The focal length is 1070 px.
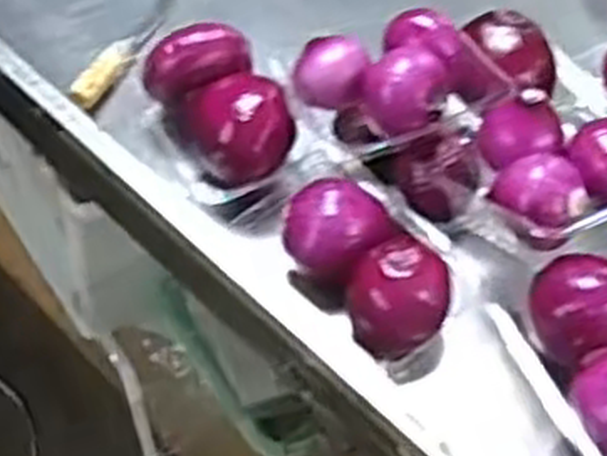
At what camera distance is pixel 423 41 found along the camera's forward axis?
0.772 m

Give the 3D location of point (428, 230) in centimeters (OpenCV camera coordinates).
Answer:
(9.0, 0.1, 77.7)

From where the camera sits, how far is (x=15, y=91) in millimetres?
846

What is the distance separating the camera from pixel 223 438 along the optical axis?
0.974 meters

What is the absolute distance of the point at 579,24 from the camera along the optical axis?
39.17 inches

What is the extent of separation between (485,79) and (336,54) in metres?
0.117

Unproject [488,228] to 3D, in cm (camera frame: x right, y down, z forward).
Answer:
(12.9, 0.0, 75.8)

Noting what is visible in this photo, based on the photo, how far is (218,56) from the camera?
0.797m

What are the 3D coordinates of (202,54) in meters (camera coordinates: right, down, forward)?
(-0.076, -0.130, 0.795)

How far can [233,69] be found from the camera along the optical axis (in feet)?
2.654

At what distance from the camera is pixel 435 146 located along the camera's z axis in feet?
2.582

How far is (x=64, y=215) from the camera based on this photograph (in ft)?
3.104

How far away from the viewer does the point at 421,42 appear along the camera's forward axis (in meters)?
0.769
